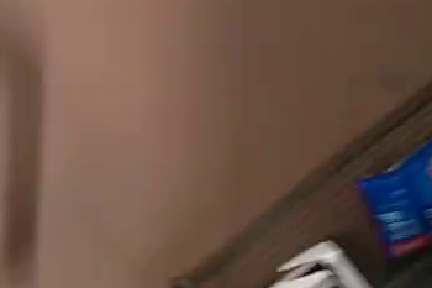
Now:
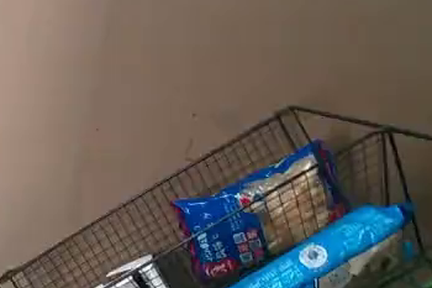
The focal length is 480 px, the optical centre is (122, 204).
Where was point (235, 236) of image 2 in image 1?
[429, 210]
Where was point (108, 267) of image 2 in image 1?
[279, 258]
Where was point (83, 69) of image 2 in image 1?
[224, 53]
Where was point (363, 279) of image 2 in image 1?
out of view
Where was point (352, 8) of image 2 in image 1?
out of view
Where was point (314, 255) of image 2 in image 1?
out of view
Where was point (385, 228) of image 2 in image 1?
out of view
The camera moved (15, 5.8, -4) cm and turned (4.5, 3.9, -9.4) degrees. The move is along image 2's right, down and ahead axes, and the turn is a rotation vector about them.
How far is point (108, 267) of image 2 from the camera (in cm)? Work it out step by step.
Match in image 1: (279, 258)
Lens distortion: small
Without the rotation = (279, 258) rotated by (-4.5, -3.9, 9.4) degrees = (232, 317)
Shift in x = 232 - 108 = 124 px
Pixels from centre = 232 - 122 = 110 px
Depth = (focal length · move right - pixels from centre · move ahead) / shift = (480 · 15 - 110 · (-4)) / 124 = (7200 - (-440)) / 124 = 7640 / 124 = 61.6 cm
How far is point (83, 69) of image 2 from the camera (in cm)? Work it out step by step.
Match in image 1: (224, 53)
Lens distortion: small
Without the rotation = (224, 53) rotated by (-4.5, -3.9, 9.4) degrees = (208, 110)
Shift in x = 208 - 83 = 125 px
Pixels from centre = 208 - 122 = 86 px
Depth = (focal length · move right - pixels from centre · move ahead) / shift = (480 · 15 - 86 · (-4)) / 125 = (7200 - (-344)) / 125 = 7544 / 125 = 60.4 cm
